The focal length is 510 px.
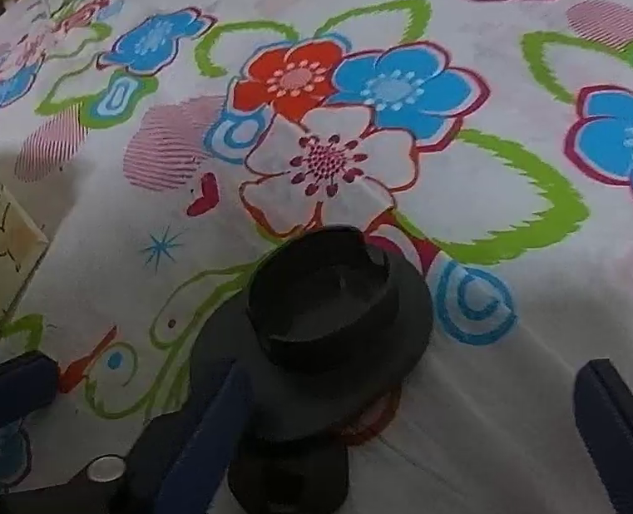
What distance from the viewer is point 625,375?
0.117 m

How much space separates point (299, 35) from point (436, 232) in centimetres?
15.4

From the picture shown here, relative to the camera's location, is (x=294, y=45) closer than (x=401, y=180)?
No

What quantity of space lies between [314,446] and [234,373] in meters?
0.031

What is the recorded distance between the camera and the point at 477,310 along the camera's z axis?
0.458 ft

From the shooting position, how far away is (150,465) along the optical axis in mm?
79

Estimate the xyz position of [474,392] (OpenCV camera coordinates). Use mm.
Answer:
(40, 36, 126)

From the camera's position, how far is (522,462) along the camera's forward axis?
0.111 m

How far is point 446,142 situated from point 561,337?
87 millimetres

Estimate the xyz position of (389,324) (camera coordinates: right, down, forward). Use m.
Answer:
(0.019, 0.018, 0.132)

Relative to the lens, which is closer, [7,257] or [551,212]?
[551,212]

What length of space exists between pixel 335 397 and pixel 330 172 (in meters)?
0.089

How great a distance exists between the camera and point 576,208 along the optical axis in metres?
0.152

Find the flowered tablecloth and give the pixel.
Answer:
(583, 261)

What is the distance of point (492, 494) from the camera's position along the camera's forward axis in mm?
109

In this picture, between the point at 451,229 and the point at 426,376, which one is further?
the point at 451,229

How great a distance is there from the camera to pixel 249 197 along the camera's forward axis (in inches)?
7.34

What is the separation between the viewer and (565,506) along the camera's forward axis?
0.334ft

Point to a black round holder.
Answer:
(333, 319)
